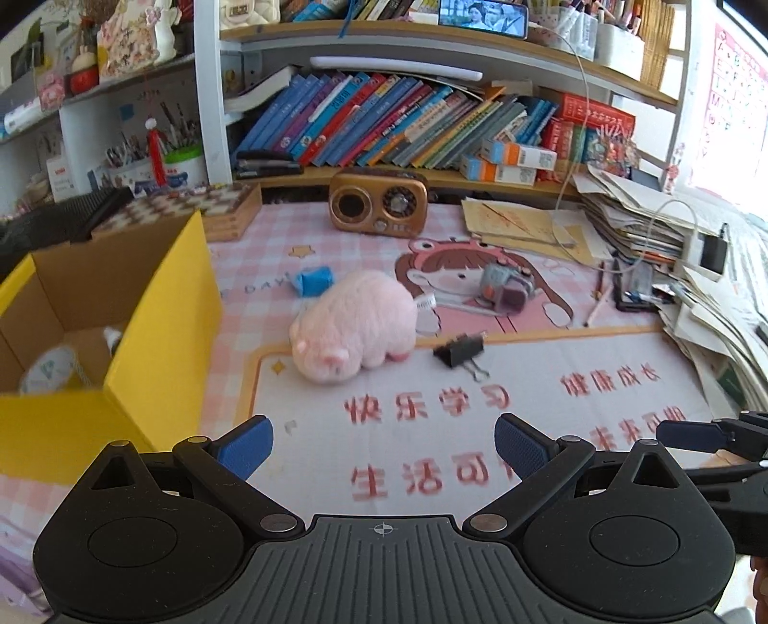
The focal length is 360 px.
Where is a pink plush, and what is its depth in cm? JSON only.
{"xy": [361, 321], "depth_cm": 26.4}
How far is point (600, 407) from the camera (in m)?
0.28
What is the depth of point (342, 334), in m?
0.26
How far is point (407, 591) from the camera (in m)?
0.04
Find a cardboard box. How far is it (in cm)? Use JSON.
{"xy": [497, 152], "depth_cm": 57.8}
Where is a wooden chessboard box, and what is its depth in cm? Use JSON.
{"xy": [228, 209], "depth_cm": 46.5}
